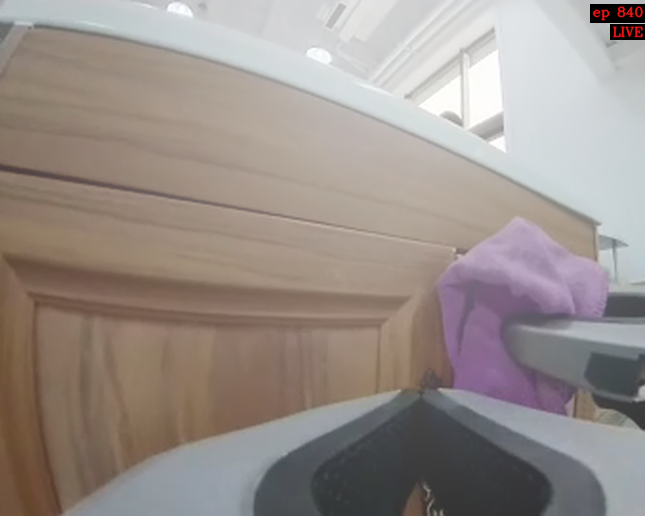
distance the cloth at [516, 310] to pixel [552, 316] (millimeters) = 20
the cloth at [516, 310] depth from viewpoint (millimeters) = 128
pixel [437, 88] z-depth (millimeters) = 4464
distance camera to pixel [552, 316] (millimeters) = 114
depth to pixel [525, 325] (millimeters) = 120
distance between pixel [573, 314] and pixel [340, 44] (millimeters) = 6518
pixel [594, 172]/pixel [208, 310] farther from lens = pixel [594, 172]
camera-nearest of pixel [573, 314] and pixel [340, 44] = pixel [573, 314]
